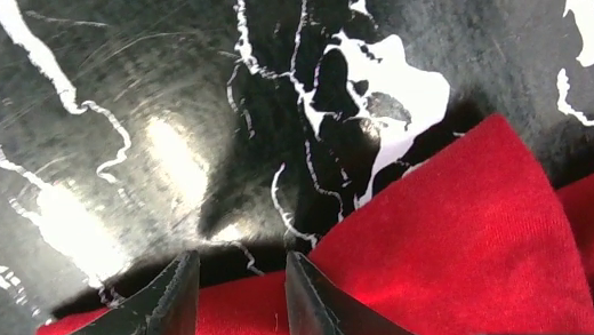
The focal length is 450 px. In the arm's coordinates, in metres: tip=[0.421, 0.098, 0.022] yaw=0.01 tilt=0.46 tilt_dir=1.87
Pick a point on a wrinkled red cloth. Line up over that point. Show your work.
Wrinkled red cloth: pixel (463, 253)
Going straight down, the gripper lands at: (244, 245)
Gap right in the image ≈ 0.067 m
Gap up in the image ≈ 0.012 m
Image right, in the arm's axes = (cos(yaw), sin(yaw)) = (cos(0.01), sin(0.01)) = (1.000, 0.010)
Image up, in the arm's axes = (-sin(yaw), cos(yaw)) = (-0.010, 1.000)
Move = gap right · image right + gap up · image up = 0.067 · (1.000, 0.010) + 0.012 · (-0.010, 1.000) = (0.067, 0.013) m
New position = tip + move = (0.421, 0.098) + (0.067, 0.013) = (0.488, 0.111) m
Length of the move = √(0.067² + 0.013²) = 0.068 m
Lined up before the move (within 0.02 m)? 0.068 ≥ 0.02, so no
